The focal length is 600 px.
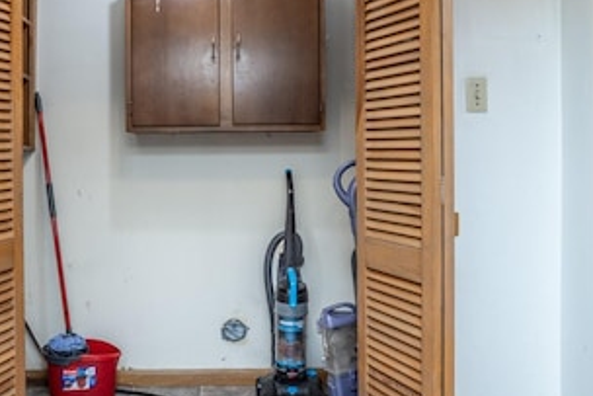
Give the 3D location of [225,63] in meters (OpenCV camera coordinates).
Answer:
(-0.34, -0.63, 2.76)

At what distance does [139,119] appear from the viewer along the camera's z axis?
275 cm

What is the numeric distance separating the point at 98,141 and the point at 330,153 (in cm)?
120

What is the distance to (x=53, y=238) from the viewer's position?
2.97 meters

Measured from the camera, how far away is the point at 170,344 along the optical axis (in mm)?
3109

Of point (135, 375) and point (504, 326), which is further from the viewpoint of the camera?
point (135, 375)

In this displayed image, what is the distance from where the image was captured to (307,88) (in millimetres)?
2828

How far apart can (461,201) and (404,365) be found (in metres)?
0.56

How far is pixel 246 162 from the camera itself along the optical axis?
3.09m

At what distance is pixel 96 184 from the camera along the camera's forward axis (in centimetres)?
300

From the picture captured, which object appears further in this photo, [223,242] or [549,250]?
[223,242]

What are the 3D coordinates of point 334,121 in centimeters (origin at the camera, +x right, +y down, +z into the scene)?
(18, -40, 312)

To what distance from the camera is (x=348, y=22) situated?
3.08 m

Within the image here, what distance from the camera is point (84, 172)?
9.82 feet

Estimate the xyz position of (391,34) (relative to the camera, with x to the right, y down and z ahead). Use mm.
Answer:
(279, -501, 1839)

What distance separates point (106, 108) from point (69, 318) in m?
1.08

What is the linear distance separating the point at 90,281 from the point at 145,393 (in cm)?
61

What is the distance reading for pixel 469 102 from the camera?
2.04 m

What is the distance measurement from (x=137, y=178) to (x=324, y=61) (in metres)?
1.12

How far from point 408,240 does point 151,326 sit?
1.74 meters

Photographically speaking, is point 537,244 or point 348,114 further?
point 348,114
